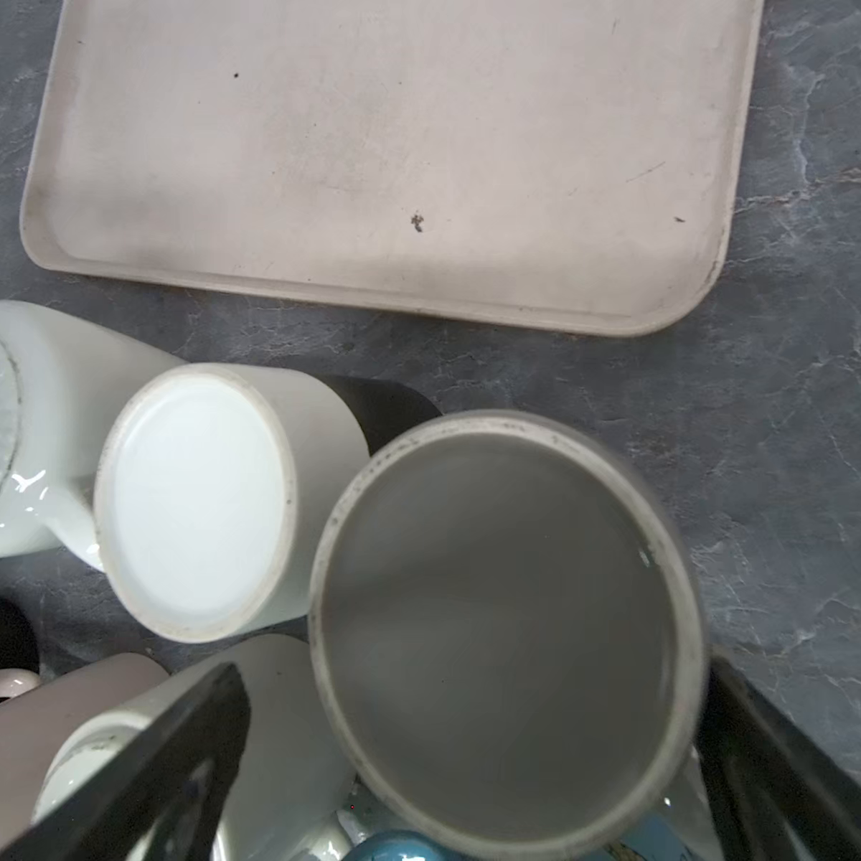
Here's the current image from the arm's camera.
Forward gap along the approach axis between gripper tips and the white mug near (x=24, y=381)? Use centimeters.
10.0 centimeters
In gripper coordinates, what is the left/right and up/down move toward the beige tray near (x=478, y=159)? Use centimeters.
right by 0.8 centimeters; up by 8.5 centimeters
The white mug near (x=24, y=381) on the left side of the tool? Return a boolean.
true
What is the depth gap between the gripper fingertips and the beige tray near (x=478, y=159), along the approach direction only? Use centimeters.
18.0 centimeters
